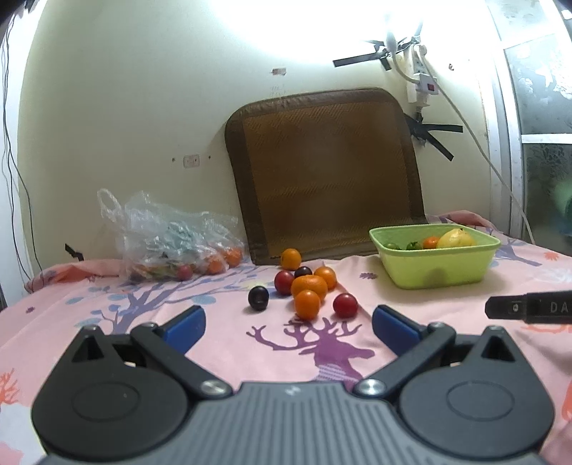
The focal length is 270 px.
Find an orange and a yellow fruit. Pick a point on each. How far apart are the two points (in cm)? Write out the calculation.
Orange: pixel (312, 283), depth ≈ 28.7 cm
Yellow fruit: pixel (457, 238), depth ≈ 30.1 cm
Offset across the image ≈ 20.2 cm
Depth offset = 30.1 - 28.7 = 1.4 cm
Distance = √(offset across the image² + depth offset²) = √(20.2² + 1.4²) = 20.2 cm
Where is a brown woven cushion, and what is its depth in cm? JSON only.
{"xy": [324, 167], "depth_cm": 49.6}
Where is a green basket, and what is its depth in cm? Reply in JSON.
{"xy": [455, 265], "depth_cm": 27.1}
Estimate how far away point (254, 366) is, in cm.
19.7
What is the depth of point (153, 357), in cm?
6.7
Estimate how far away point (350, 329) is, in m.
0.234
